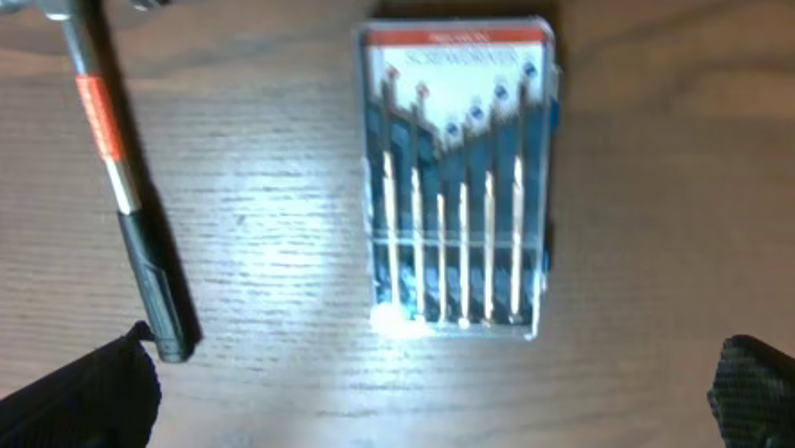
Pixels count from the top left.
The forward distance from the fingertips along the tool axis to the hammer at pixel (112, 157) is 14.4 centimetres.
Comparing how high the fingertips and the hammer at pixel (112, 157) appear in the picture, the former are lower.
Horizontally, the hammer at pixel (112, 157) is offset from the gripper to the left.
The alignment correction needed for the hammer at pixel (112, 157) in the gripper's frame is 13.0 centimetres to the left and 2.2 centimetres down.
